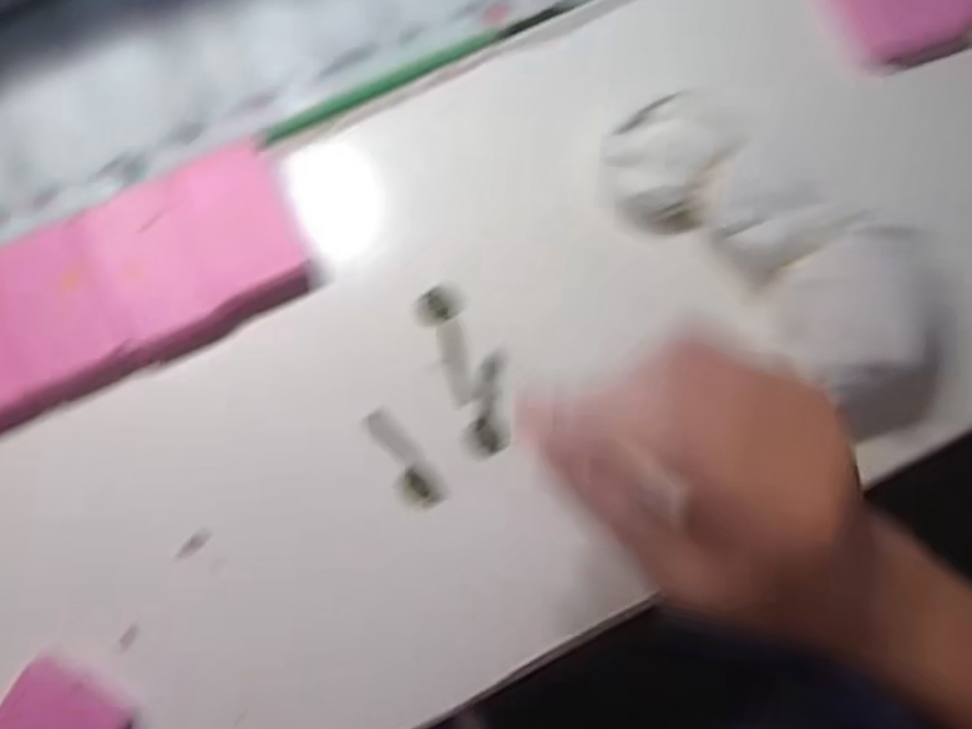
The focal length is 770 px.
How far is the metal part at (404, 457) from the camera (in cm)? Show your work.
Opposite edges: (371, 411), (432, 507)
Real size ~ 4.9 cm
Size in the image = sqrt((432 - 371)**2 + (507 - 411)**2) = 114 px
Distance = focal length * real size / size in the image = 770 * 4.9 / 114 = 33.1 cm
